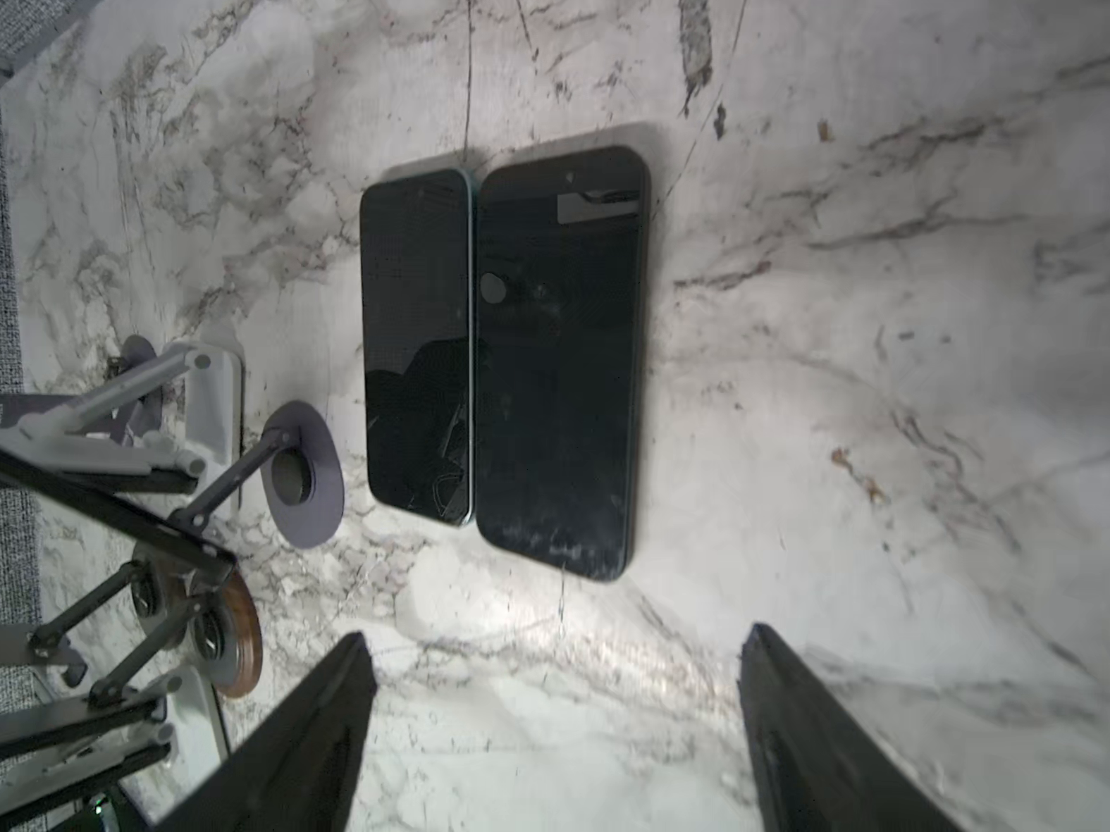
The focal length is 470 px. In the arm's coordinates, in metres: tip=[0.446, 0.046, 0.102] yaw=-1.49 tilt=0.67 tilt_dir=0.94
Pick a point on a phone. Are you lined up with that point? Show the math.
Phone: at (416, 217)
Spot straight below the gripper: (661, 528)
Gap right in the image ~ -0.107 m
Gap up in the image ~ 0.117 m
Image right, in the arm's axes = (cos(yaw), sin(yaw)) = (cos(-1.49), sin(-1.49)) = (0.081, -0.997)
Image up, in the arm's axes = (-sin(yaw), cos(yaw)) = (0.997, 0.081)
Move = gap right * image right + gap up * image up = -0.107 * (0.081, -0.997) + 0.117 * (0.997, 0.081) = (0.108, 0.116) m
Target = tip + move = (0.446, 0.046) + (0.108, 0.116) = (0.554, 0.162) m
Length of the move = sqrt(0.108**2 + 0.116**2) = 0.158 m
Lined up (within 0.02 m)? 0.158 >= 0.02, so no
